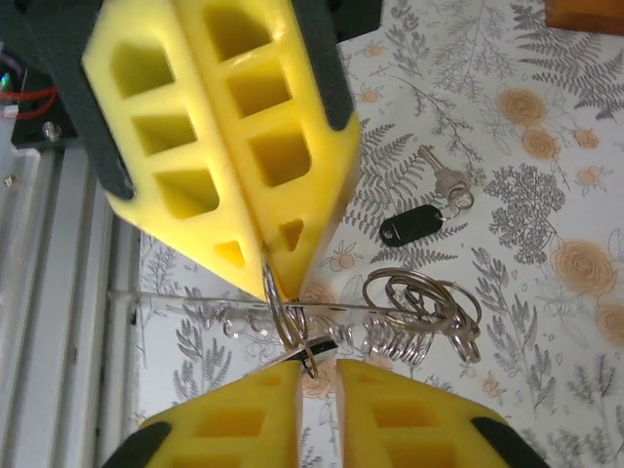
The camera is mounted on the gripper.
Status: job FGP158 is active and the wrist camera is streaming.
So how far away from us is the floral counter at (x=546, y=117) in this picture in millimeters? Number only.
320
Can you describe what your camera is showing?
Yellow gripper fingers hold a thin metal ring above a surface patterned with flowers and ferns, where a key with a black tag and a bunch of metal rings are lying.
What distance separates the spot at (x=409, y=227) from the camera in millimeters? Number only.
273
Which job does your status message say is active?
Job FGP158 is active.
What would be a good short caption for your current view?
Yellow gripper fingers at work with metal rings on a botanical print.
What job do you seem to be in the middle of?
Handling metal rings
